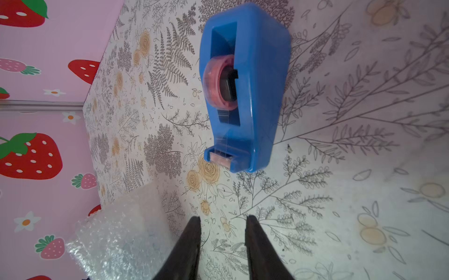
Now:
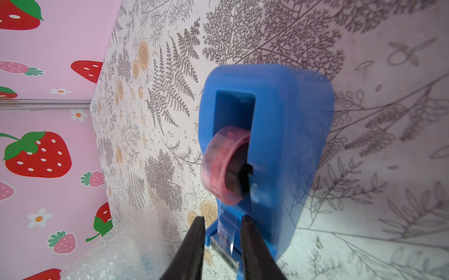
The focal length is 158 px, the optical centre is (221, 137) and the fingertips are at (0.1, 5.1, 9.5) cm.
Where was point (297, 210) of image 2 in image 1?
[273, 130]
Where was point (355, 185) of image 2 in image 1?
[307, 94]
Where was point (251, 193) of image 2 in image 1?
[237, 97]
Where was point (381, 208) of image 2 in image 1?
[323, 104]
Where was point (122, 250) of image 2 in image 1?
[129, 210]
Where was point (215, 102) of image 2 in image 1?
[211, 37]
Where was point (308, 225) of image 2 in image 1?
[281, 138]
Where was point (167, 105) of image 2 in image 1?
[167, 81]
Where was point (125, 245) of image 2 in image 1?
[131, 206]
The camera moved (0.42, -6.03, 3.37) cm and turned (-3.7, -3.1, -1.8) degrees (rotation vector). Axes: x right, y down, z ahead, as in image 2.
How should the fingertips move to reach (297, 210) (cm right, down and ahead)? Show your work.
Match in image 1: (273, 130)
Lens distortion: small
Without the rotation = (273, 130) rotated by (3.7, 3.1, 1.8) degrees = (283, 121)
Shift in y = 121 − 210 = -89 px
Pixels from centre = 121 − 137 = -16 px
Depth = (focal length × move down − pixels from centre × move ahead) / shift = (158 × (-6.03) − (-16) × 3.37) / (-89) = (-952.74 − (-53.92)) / (-89) = -898.82 / (-89) = 10.1 cm
Right of the camera ≈ 4.8 cm
Down from the camera ≈ 4.4 cm
From the fingertips = (right, down, depth) − fingertips = (4.8, 4.4, 10.1) − (0.1, 5.1, 9.5) = (4.7, -0.7, 0.6) cm
Would closing now pinch that exact spot? maybe
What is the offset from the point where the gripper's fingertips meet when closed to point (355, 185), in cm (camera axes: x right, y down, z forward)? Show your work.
Match in image 1: (307, 94)
Lens distortion: small
Without the rotation = (307, 94) rotated by (3.7, 3.1, 1.8) degrees = (322, 84)
Shift in y = 84 − 185 = -101 px
Pixels from centre = 84 − 137 = -53 px
Depth = (focal length × move down − pixels from centre × move ahead) / shift = (158 × (-6.03) − (-53) × 3.37) / (-101) = (-952.74 − (-178.61)) / (-101) = -774.13 / (-101) = 7.7 cm
Right of the camera = (x − centre x) × depth / focal length = (355 − 221) × 7.7 / 158 = 6.5 cm
Down from the camera = (y − centre y) × depth / focal length = (185 − 137) × 7.7 / 158 = 2.3 cm
From the fingertips = (right, down, depth) − fingertips = (6.5, 2.3, 7.7) − (0.1, 5.1, 9.5) = (6.4, -2.8, -1.8) cm
Would closing now pinch that exact spot? no
